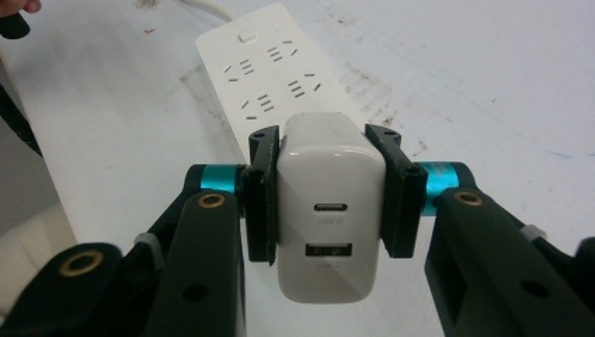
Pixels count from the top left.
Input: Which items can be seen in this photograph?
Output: A white charger, a white power strip with a cord, a black gripper and part of a hand are visible.
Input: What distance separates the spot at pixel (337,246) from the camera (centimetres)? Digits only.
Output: 9.5
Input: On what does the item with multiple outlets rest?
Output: It rests on a white surface with dark smudges.
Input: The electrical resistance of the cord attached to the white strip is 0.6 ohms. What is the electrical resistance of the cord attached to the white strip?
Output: The electrical resistance of the cord is 0.6 ohms.
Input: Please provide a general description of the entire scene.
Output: A black gripper with teal accents holds a white charger with two USB ports between its jaws. Behind it, a white power strip with several outlets lies on a white surface bearing dark smudges. Part of a person's hand is visible at the upper left edge.
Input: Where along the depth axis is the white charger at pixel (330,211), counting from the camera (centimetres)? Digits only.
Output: 9.2
